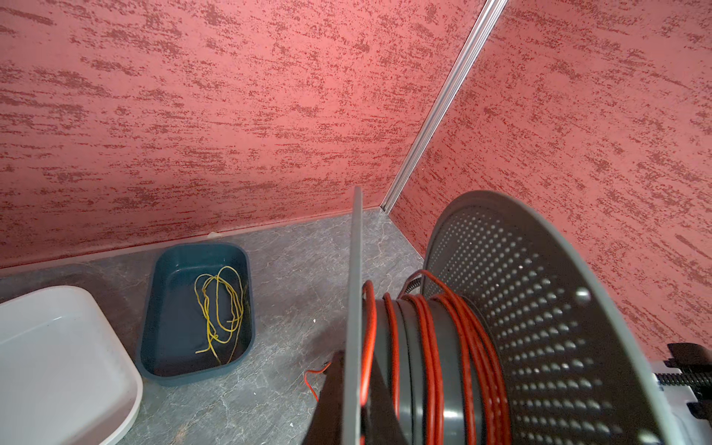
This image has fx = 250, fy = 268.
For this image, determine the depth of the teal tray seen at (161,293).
0.479 metres

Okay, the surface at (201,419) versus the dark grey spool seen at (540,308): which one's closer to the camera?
the dark grey spool seen at (540,308)

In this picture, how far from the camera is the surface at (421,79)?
0.689 metres

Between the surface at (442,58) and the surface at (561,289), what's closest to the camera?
the surface at (561,289)

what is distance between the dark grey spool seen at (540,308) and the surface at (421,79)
0.729 metres

